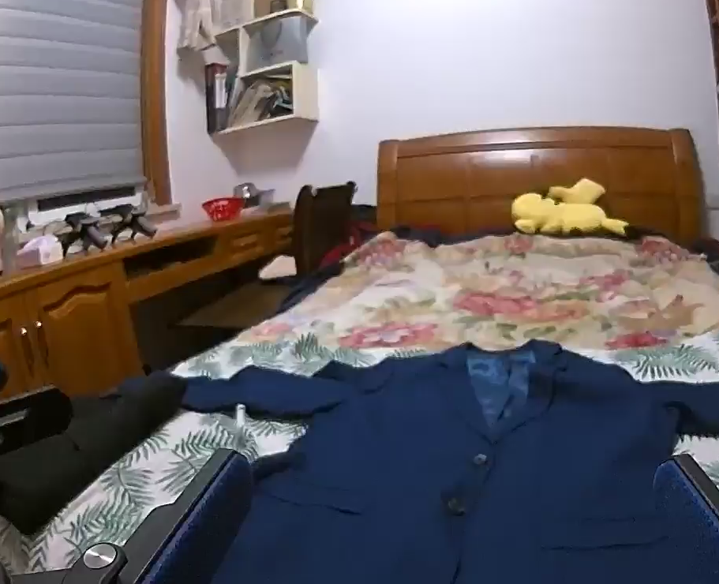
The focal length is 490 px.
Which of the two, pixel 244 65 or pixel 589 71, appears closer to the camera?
pixel 589 71

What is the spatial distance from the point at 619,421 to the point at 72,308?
1365 millimetres

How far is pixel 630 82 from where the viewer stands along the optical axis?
1.828m

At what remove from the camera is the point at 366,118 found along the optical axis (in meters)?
2.344

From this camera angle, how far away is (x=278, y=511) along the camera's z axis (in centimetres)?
44.9

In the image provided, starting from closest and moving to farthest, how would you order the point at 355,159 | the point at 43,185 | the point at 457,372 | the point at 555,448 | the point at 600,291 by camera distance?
1. the point at 555,448
2. the point at 457,372
3. the point at 600,291
4. the point at 43,185
5. the point at 355,159

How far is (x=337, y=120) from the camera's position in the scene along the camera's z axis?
2401mm

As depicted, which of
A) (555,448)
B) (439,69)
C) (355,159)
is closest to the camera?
(555,448)

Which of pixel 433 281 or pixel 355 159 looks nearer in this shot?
pixel 433 281

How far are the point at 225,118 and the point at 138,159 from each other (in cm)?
54.9

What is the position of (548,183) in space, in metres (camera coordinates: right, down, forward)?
(0.807, -0.484, 1.969)

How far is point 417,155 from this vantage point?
223.1 cm

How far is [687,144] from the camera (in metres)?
1.748

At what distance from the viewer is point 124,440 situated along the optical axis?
605 mm

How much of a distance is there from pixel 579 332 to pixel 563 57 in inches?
63.76

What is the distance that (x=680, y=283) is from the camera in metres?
1.077

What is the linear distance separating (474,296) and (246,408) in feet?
2.669

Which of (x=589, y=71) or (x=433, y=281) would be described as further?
(x=589, y=71)

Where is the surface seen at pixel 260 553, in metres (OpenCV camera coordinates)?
(-0.097, 0.227, 0.380)

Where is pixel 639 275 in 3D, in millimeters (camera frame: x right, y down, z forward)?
(857, -61, 1320)

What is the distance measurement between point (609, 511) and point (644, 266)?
1321 millimetres

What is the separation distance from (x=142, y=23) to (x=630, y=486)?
99.35 inches

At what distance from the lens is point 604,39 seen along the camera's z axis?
1.829 m
